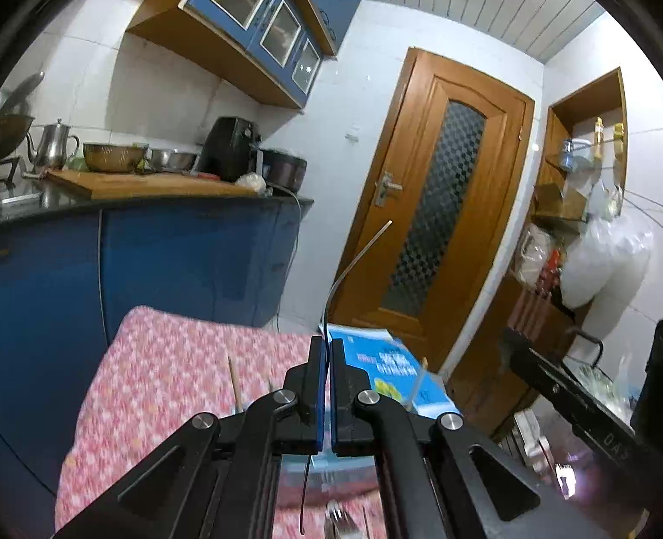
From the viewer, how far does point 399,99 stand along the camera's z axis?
4.029 feet

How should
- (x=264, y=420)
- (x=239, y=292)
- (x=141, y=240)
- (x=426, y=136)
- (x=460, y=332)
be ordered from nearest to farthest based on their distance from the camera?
(x=264, y=420) → (x=141, y=240) → (x=239, y=292) → (x=426, y=136) → (x=460, y=332)

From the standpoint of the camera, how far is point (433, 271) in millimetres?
1444

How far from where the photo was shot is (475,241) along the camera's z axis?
136.5 centimetres

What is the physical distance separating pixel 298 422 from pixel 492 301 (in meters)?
1.55

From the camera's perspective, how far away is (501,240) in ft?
4.39

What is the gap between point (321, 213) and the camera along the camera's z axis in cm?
154.3

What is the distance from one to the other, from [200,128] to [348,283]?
1.15 meters

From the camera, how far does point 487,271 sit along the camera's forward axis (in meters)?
1.39

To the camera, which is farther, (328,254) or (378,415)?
(328,254)

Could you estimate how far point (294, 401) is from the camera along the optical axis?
0.252 ft

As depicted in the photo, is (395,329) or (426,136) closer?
(426,136)

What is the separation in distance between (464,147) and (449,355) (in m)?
1.29

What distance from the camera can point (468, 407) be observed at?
109.7 centimetres

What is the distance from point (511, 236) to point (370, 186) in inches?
35.32

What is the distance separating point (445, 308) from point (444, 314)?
0.04 metres

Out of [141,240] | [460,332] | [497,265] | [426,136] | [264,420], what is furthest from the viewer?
[460,332]

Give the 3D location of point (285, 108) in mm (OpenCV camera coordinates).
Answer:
(-287, -1012, 1426)

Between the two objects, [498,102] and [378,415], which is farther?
[498,102]

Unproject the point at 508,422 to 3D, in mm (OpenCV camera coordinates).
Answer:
(463, 393, 486)

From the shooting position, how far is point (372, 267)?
56.98 inches

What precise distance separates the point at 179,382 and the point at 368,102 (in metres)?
1.60

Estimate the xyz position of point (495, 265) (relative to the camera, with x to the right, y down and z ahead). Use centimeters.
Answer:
(98.5, -2.9, 137.3)
